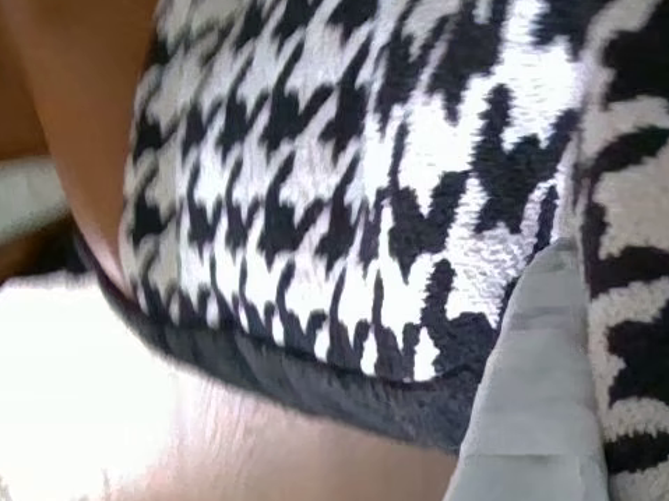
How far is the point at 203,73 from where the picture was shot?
9.00 inches

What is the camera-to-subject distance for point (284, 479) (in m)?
0.89

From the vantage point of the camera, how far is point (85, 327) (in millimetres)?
1172

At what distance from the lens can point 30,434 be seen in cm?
133.9

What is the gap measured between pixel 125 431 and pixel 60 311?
0.19 metres

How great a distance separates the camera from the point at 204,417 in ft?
3.24

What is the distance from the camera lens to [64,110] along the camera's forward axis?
25.8 cm

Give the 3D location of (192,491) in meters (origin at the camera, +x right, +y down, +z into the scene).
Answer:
(-0.154, 0.267, 1.024)

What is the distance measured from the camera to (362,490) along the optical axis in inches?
31.68

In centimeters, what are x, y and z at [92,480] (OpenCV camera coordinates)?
(-30.1, 29.5, 120.9)

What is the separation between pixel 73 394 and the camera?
122.2 cm

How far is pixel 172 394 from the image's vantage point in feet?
3.38

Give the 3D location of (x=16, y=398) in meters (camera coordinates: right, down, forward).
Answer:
(-0.437, 0.212, 1.365)
